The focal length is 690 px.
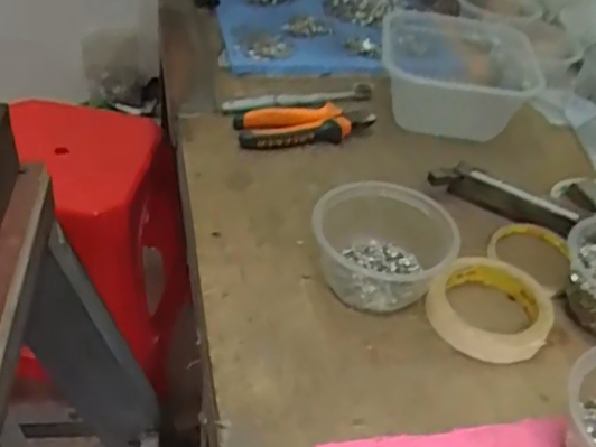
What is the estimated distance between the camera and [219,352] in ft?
1.65

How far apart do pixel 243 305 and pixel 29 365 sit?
688 mm

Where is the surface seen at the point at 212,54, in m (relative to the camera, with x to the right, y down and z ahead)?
(-0.097, -0.192, 0.792)

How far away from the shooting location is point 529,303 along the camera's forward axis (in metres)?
0.57

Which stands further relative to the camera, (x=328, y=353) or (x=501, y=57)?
(x=501, y=57)

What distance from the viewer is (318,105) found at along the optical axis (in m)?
0.74

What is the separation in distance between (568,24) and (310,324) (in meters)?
0.62

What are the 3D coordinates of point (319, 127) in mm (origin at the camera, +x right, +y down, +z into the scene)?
(22, -98, 705)

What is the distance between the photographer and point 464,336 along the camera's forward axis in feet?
1.72

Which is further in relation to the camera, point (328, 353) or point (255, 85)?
point (255, 85)

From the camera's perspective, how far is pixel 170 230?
1.39 metres

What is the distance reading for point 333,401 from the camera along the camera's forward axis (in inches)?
19.43

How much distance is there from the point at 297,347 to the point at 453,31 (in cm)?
53.0

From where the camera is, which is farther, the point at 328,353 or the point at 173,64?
the point at 173,64

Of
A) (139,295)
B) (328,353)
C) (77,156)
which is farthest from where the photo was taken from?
(139,295)

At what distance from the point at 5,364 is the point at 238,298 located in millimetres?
187

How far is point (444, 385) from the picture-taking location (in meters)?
0.50

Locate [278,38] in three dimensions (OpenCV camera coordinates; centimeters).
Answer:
(-2.3, -21.8, 82.3)

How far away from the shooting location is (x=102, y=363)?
0.90m

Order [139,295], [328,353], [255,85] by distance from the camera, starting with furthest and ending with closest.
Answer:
[139,295]
[255,85]
[328,353]

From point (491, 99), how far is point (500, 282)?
26.4 centimetres

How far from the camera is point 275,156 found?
69.3 cm

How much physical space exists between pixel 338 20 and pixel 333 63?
11.7 cm
